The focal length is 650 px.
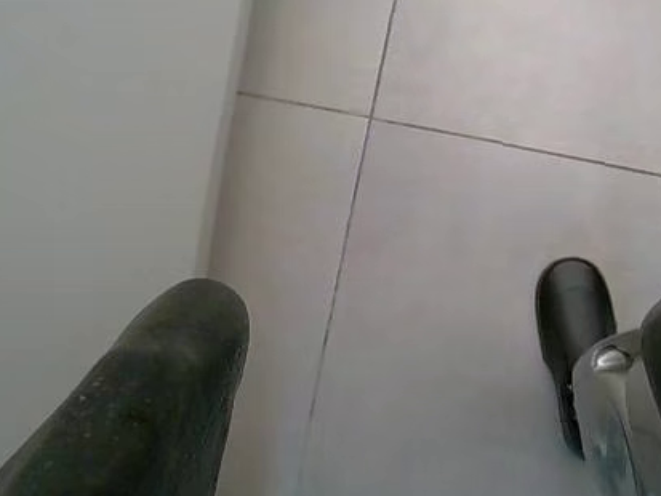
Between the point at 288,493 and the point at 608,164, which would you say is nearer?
the point at 608,164

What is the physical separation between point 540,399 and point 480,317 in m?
0.10

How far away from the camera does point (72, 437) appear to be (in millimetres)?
64

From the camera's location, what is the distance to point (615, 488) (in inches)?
13.31

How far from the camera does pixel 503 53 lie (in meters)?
0.61

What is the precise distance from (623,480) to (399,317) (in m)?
0.34

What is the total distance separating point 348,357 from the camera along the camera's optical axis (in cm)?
65.6

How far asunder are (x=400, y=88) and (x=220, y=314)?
1.878 ft

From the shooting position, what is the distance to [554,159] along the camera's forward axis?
0.61 m

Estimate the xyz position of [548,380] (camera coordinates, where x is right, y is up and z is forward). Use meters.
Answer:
(0.209, -0.127, 0.605)

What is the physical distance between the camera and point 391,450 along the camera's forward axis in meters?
0.65

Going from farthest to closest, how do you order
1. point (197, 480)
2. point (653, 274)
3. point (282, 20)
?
point (282, 20), point (653, 274), point (197, 480)

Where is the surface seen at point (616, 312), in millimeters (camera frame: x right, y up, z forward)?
(270, -60, 589)

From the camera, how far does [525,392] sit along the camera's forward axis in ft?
2.00

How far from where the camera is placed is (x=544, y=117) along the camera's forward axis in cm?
60.1

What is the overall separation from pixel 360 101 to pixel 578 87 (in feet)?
0.68

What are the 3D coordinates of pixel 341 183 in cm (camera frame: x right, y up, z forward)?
(1.2, 6.4, 65.9)

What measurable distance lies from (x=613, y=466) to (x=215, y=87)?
41.9 centimetres

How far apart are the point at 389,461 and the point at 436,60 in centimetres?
39.7

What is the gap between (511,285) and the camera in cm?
61.7

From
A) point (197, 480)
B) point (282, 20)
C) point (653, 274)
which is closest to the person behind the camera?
point (197, 480)
